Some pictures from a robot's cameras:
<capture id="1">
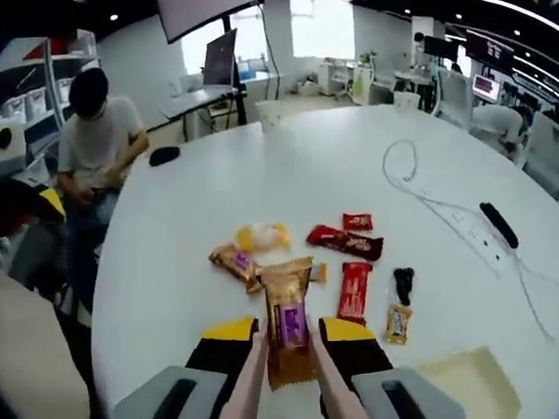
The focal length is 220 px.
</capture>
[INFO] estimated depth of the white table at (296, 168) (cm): 42.7
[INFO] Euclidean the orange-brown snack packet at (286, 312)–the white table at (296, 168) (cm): 34.3
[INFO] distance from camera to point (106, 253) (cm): 30.0
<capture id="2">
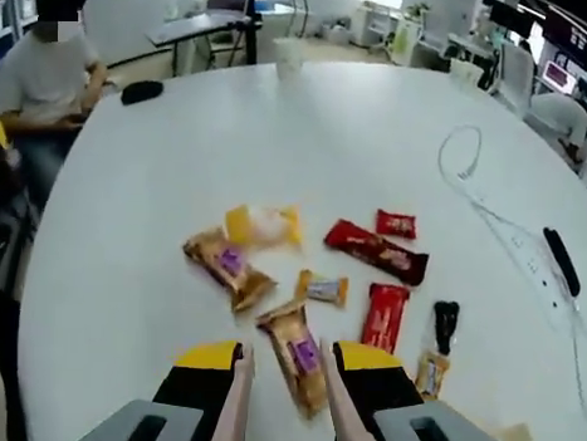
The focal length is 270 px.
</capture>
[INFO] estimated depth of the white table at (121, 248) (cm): 22.7
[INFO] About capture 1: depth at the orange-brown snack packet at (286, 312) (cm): 11.6
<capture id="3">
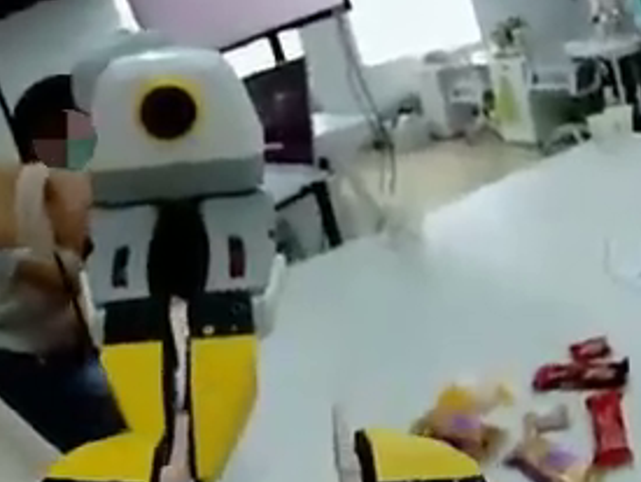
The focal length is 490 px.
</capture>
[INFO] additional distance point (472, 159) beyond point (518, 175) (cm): 301.1
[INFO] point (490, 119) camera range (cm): 432.5
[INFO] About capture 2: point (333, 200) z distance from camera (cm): 28.4
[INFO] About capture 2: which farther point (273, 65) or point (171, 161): point (273, 65)
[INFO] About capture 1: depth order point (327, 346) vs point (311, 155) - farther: point (311, 155)
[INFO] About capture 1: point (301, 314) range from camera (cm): 11.5
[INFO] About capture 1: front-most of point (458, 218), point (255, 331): point (255, 331)
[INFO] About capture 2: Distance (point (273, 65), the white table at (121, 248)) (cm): 55.1
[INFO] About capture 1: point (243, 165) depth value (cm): 45.9
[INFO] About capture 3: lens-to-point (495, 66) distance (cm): 392.2
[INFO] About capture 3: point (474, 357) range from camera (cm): 51.3
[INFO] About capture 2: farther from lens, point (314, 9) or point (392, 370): point (314, 9)
